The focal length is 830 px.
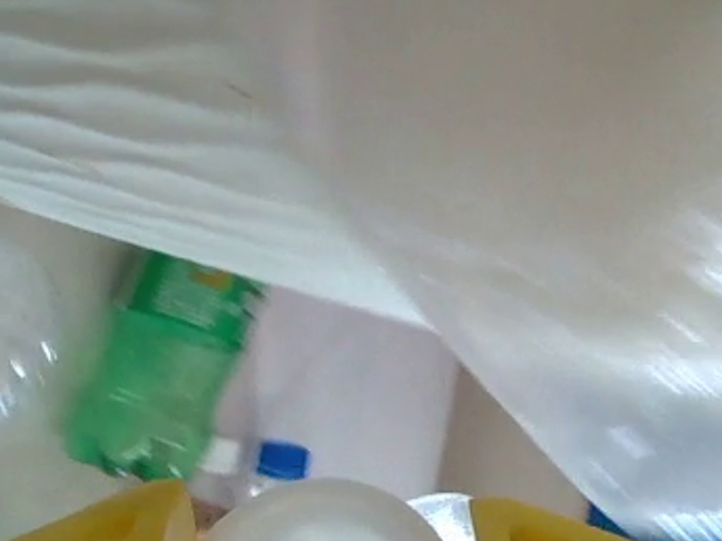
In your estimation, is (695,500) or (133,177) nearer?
(695,500)

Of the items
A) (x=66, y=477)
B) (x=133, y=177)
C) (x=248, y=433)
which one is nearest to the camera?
(x=133, y=177)

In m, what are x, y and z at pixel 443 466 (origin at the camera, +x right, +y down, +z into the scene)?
(0.081, 0.194, 0.832)

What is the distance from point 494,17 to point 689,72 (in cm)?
2.4

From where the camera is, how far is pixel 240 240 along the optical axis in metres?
0.184

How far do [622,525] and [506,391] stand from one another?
1.46 inches

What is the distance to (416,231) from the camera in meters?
0.132

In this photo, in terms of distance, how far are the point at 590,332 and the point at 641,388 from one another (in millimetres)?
13

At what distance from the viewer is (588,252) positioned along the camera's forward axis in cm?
11.4

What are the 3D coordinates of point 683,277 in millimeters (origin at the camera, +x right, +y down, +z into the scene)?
(42, 1, 109)

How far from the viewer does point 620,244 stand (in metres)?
0.110

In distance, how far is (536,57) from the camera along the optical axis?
0.324ft

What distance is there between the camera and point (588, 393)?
13.9cm

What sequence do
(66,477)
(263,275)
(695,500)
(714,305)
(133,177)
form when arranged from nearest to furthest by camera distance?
(714,305) → (695,500) → (133,177) → (263,275) → (66,477)

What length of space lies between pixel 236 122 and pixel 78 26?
0.130 feet

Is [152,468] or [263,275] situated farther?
[152,468]

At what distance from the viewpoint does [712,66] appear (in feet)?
0.287

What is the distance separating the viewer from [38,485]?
0.358m

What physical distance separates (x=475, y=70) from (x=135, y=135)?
0.089 meters

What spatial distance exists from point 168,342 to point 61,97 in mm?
189

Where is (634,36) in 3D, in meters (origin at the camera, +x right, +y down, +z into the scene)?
(0.030, -0.026, 0.090)

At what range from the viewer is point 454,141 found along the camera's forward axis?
4.45 inches

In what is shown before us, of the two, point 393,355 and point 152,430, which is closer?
point 152,430
